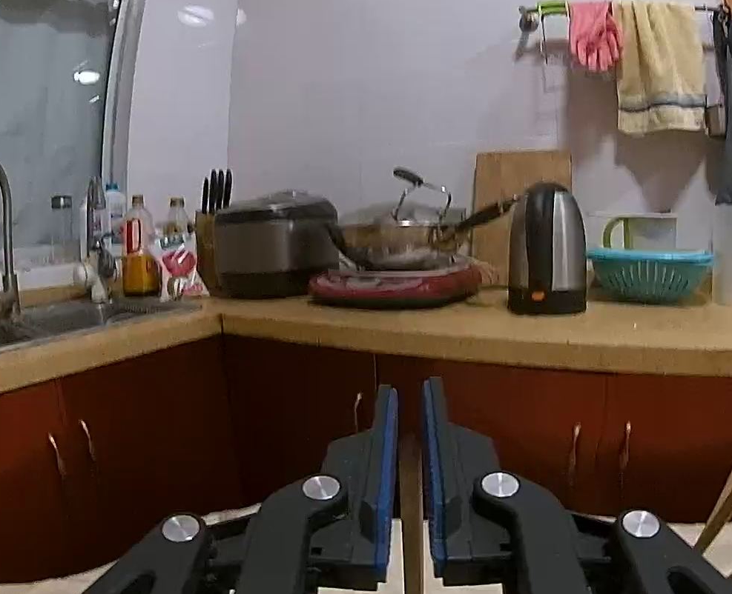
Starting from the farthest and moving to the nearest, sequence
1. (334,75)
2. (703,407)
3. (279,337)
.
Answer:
(334,75) → (279,337) → (703,407)

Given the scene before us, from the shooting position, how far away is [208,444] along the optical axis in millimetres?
883

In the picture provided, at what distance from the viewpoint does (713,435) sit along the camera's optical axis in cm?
49.1

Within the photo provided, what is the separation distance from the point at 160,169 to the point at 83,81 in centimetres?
45.3

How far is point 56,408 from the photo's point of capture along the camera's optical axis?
0.58 metres

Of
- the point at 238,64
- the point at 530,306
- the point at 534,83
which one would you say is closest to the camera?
the point at 530,306

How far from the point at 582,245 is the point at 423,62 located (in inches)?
31.02

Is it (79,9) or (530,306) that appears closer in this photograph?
(530,306)

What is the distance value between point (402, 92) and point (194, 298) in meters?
0.83

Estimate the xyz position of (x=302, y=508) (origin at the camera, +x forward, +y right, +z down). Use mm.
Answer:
(73, -12, 37)

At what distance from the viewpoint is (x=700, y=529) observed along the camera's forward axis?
1.300 feet

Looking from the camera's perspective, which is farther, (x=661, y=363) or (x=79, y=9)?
(x=79, y=9)

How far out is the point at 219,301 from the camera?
3.458 feet

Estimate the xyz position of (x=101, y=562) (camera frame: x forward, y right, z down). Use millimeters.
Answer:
(593, -473, 461)

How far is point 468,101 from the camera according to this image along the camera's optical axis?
3.813ft

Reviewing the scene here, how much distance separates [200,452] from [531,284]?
72.4cm

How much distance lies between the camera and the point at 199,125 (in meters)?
1.49

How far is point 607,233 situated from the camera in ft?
2.78

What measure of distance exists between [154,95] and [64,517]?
1284mm

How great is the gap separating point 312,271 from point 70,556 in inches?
31.72

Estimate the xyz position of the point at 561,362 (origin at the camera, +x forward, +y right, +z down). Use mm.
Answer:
(584, 268, 93)

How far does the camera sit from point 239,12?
5.044 feet

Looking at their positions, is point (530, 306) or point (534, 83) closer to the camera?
point (530, 306)
